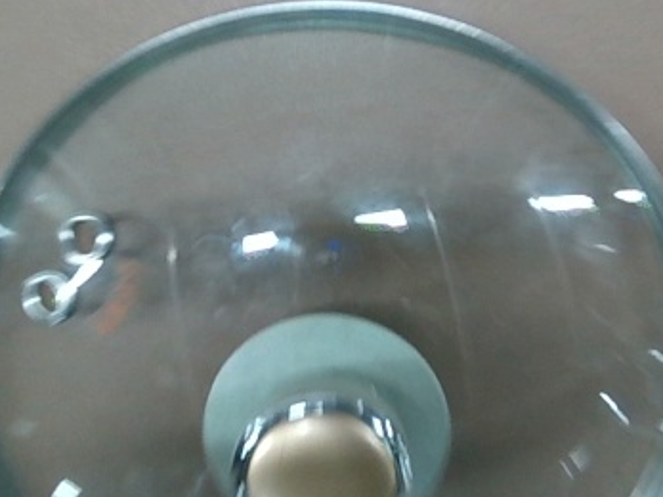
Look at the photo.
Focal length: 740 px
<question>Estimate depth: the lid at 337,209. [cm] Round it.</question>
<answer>I'd estimate 22 cm.</answer>
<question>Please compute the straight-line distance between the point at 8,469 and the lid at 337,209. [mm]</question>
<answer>138 mm or so.</answer>
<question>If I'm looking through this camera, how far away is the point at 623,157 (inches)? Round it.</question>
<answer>It's about 9 in away.</answer>
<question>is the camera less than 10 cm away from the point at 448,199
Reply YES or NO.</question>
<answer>NO</answer>
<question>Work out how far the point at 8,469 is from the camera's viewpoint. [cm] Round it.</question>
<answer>It's roughly 25 cm from the lens.</answer>
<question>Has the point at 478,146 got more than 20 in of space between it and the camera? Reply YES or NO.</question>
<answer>NO</answer>
